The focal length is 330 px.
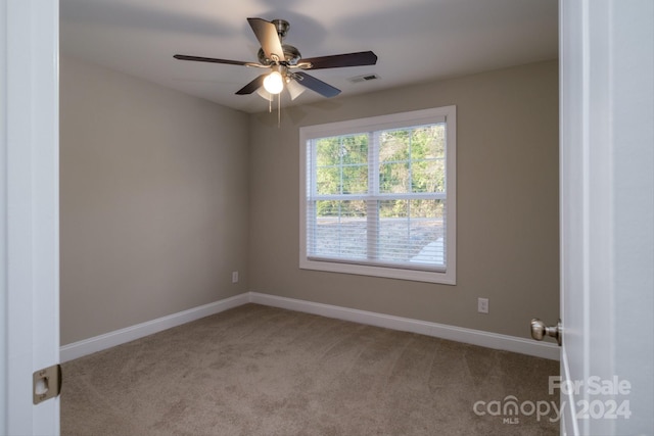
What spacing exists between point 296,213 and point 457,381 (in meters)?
2.47

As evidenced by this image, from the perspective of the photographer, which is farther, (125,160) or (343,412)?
(125,160)

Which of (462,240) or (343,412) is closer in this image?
(343,412)

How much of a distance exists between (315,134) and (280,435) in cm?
305

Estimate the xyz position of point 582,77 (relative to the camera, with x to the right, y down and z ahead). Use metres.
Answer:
(0.42, -0.23, 0.55)

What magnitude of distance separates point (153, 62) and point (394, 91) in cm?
227

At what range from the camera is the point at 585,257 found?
1.77 feet

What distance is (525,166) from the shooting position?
2848mm

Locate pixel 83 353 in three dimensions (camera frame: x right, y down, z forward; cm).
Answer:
(-205, 114, 279)

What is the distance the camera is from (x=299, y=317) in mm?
3807

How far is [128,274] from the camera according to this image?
3145mm

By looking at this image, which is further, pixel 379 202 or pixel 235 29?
pixel 379 202

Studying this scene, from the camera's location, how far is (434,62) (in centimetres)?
285

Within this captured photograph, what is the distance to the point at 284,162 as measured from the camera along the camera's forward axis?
4168 mm

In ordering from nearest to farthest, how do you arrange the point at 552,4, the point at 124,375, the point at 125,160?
the point at 552,4 < the point at 124,375 < the point at 125,160

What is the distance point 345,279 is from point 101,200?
2.50 metres

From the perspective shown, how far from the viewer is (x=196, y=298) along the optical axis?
12.4ft

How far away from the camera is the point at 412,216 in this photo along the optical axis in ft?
11.2

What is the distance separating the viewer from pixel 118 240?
3059 millimetres

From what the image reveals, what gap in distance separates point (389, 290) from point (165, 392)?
2.19 metres

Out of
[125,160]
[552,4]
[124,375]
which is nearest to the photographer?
[552,4]

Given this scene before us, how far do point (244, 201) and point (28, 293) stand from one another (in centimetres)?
390

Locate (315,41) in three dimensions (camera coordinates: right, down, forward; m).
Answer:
(-0.09, -1.35, 2.53)
